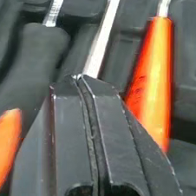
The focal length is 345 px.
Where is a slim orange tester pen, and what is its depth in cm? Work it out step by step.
Location: (150, 69)
Edges: (134, 66), (172, 68)
Size in the image = sqrt((172 - 134)^2 + (68 - 66)^2) = 38 px
Physical size ≈ 1.3 cm
Depth = focal length * physical size / size in the image = 345 * 1.3 / 38 = 11.8 cm
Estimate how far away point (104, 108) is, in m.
0.07
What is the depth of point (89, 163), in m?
0.06
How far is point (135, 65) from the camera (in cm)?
12.1
